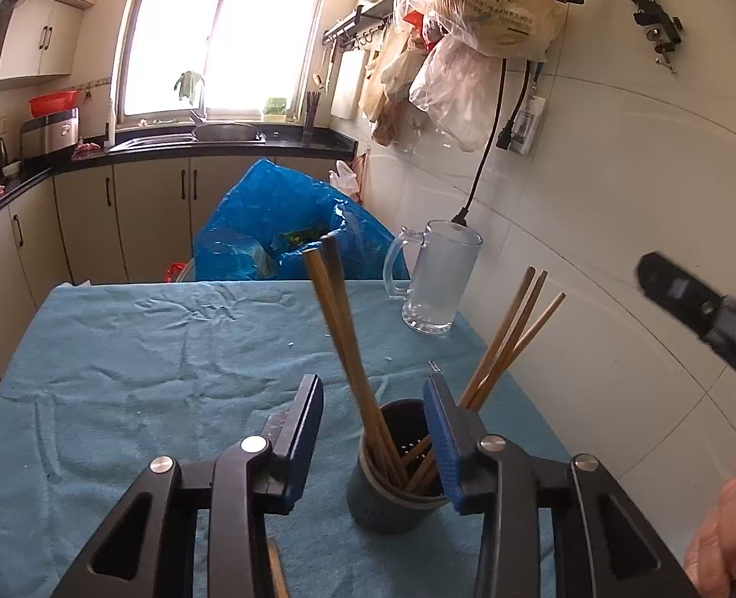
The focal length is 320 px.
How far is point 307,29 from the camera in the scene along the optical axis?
131.5cm

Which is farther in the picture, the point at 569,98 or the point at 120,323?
the point at 569,98

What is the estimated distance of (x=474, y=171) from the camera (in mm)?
617

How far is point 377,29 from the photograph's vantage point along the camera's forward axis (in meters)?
0.974

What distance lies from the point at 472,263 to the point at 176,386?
0.394 meters

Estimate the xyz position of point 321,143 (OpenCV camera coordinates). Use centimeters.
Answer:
(-22.0, -73.1, 136.2)

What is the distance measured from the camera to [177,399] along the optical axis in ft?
0.905

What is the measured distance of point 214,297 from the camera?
424 mm

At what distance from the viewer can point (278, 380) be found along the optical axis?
33.3cm

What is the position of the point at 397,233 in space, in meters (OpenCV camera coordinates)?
(0.090, -0.202, 0.967)

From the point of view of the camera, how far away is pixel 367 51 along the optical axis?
107.7 cm

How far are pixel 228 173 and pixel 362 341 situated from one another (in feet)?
3.595

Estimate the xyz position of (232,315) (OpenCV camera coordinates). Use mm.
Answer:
(-183, 22, 403)

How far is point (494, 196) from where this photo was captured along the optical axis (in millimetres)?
573

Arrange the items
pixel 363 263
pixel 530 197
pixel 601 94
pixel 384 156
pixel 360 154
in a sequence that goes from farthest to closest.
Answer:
pixel 360 154
pixel 384 156
pixel 363 263
pixel 530 197
pixel 601 94

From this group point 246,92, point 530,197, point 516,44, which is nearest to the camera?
point 516,44

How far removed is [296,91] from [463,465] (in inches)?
77.29

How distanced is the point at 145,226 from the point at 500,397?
1.449 m

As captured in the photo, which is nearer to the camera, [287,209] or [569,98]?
[569,98]

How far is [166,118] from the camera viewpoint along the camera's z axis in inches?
53.31

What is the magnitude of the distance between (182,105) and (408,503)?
2.041m

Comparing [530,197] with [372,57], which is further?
[372,57]

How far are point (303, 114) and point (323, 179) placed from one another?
0.590m
